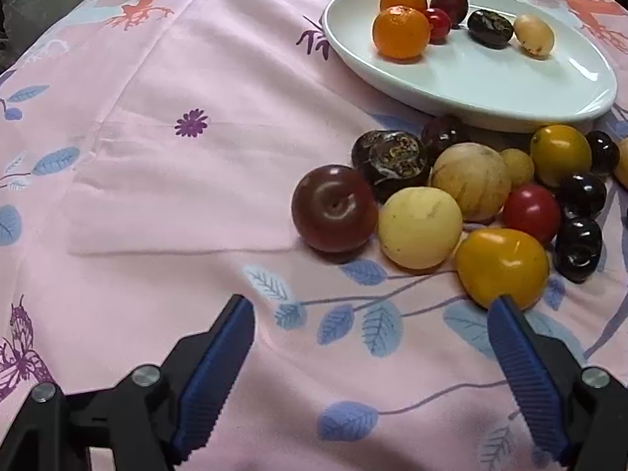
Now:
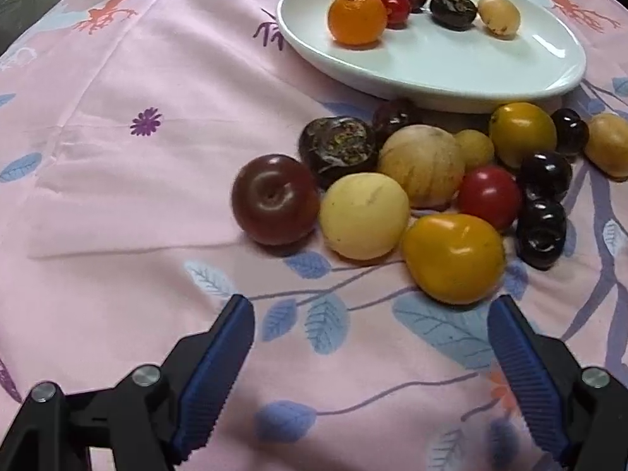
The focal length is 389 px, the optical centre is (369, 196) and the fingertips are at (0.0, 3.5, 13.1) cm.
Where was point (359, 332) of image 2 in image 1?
[412, 337]
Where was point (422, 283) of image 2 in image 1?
[472, 292]
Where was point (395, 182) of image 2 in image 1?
[450, 197]
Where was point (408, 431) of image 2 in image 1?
[460, 429]
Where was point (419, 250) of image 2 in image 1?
[472, 262]
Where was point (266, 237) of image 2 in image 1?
[327, 245]
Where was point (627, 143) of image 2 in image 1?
out of view
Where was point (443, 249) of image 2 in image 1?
[496, 262]
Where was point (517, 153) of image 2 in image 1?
[556, 173]
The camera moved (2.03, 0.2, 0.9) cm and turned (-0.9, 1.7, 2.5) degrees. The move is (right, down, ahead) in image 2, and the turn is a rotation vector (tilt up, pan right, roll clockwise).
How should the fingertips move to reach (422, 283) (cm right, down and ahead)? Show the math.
Match in image 1: (472, 292)
Lens distortion: too large to triangulate
Depth by eye ≈ 15.0 cm
Right of the camera = (x - centre x) * depth / focal length = (422 - 369) * 15.0 / 389 = 2.0 cm
Down from the camera = (y - centre y) * depth / focal length = (283 - 196) * 15.0 / 389 = 3.4 cm
Offset = (right, down, depth) - fingertips = (2.0, 3.4, 15.0) - (0.0, 3.5, 13.1) = (2.0, -0.1, 1.9) cm
Would closing now pinch that exact spot? no
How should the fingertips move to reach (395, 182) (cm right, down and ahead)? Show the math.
Match in image 1: (450, 197)
Lens distortion: small
With the camera's turn undone = (450, 197) rotated by (0.9, -1.7, -2.5) degrees = (438, 188)
Shift in x = 438 - 395 = 43 px
Pixels from centre = 438 - 369 = 69 px
Depth = (focal length * move right - pixels from centre * move ahead) / shift = (389 * 2.03 - 69 * 0.9) / 43 = (789.67 - 62.1) / 43 = 727.57 / 43 = 16.9 cm
Right of the camera = (x - centre x) * depth / focal length = (395 - 369) * 16.9 / 389 = 1.1 cm
Down from the camera = (y - centre y) * depth / focal length = (182 - 196) * 16.9 / 389 = -0.6 cm
Offset = (right, down, depth) - fingertips = (1.1, -0.6, 16.9) - (0.0, 3.5, 13.1) = (1.1, -4.1, 3.8) cm
Would closing now pinch that exact spot? no
